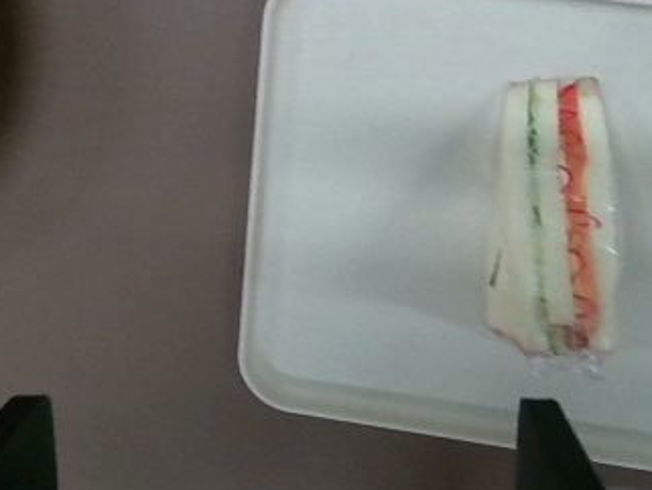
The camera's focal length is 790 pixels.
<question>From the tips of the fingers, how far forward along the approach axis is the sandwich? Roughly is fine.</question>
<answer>approximately 210mm</answer>
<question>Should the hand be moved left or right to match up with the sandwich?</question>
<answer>right</answer>
